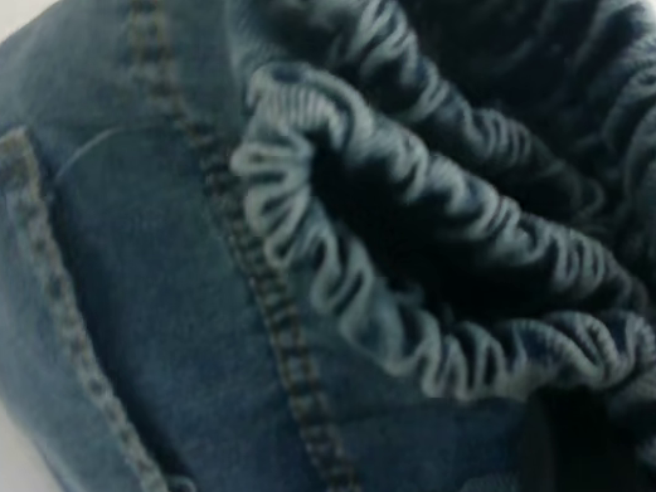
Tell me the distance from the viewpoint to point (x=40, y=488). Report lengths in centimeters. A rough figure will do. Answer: 32 cm
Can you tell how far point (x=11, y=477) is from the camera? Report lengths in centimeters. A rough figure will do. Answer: 31 cm
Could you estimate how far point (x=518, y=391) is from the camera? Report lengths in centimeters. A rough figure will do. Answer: 11 cm
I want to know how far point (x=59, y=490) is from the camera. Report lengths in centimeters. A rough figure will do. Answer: 32 cm
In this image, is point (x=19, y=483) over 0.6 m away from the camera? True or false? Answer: false
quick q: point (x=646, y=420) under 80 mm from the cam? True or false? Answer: false
